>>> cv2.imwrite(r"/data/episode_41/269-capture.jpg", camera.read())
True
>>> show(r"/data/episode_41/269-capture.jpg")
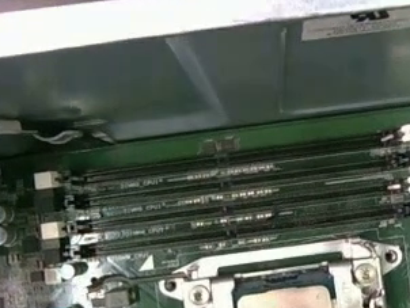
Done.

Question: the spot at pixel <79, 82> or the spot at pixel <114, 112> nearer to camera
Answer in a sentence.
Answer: Pretty sure it's the spot at pixel <79, 82>.

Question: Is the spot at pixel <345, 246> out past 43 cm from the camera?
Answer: Nope

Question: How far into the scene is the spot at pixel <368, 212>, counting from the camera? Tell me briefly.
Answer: 22 cm, roughly.

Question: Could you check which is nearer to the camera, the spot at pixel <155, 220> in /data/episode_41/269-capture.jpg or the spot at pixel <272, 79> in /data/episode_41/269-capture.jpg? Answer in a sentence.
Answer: The spot at pixel <272, 79> in /data/episode_41/269-capture.jpg is nearer the lens.

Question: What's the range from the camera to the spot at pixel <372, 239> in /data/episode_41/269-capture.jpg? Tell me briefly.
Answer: Somewhere near 22 cm.

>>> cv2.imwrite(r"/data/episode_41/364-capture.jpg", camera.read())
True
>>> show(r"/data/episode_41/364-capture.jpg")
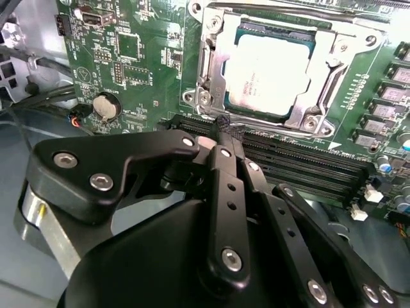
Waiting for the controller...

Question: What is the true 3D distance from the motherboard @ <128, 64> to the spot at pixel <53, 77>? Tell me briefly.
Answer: roughly 9 cm

